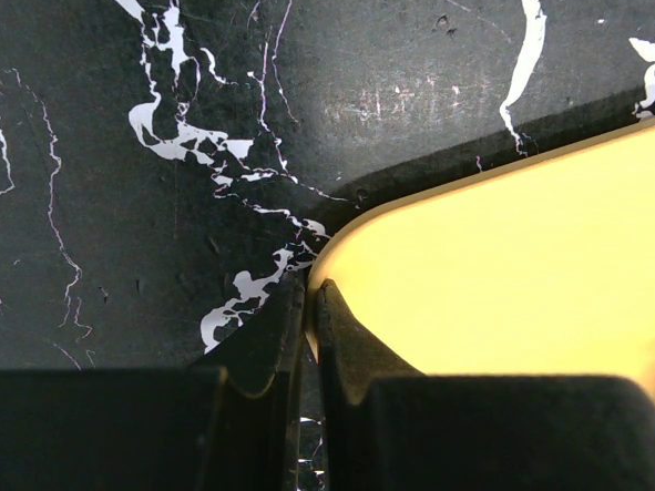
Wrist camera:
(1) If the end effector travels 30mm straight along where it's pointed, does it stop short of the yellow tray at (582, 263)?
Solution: nope
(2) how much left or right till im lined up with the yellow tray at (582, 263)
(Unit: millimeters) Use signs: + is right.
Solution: +92
